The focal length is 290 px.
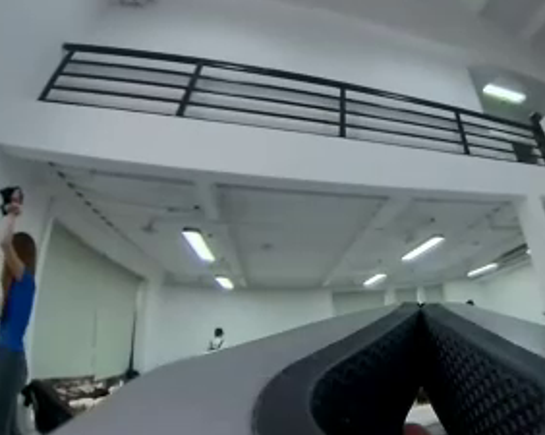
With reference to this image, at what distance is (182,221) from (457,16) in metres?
5.28

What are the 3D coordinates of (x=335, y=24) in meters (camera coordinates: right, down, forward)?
(0.628, -2.522, 3.331)

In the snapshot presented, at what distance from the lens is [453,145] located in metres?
2.81

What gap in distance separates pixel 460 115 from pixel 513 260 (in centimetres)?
441.5

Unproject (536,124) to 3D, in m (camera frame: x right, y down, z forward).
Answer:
(3.638, -1.257, 2.826)

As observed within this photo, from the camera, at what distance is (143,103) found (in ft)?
8.98

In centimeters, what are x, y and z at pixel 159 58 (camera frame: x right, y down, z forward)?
(-123.4, -147.9, 286.4)

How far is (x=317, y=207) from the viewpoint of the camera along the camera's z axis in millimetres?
3319

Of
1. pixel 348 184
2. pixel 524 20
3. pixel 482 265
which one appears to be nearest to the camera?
pixel 348 184

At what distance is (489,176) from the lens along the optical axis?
7.727 ft

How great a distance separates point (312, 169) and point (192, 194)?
1.51 metres

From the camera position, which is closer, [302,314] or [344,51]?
[344,51]

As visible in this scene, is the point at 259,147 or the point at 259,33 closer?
the point at 259,147

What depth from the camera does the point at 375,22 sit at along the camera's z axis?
125.86 inches

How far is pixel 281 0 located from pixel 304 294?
5892mm

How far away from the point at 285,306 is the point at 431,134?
207.11 inches

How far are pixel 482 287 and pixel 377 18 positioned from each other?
300.33 inches

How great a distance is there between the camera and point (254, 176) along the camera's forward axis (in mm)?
2336

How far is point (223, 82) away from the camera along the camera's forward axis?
278.8 centimetres

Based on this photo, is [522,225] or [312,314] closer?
[522,225]

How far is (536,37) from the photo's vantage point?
3.38 meters

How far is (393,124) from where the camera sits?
2817 millimetres

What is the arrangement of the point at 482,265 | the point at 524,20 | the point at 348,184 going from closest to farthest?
1. the point at 348,184
2. the point at 524,20
3. the point at 482,265
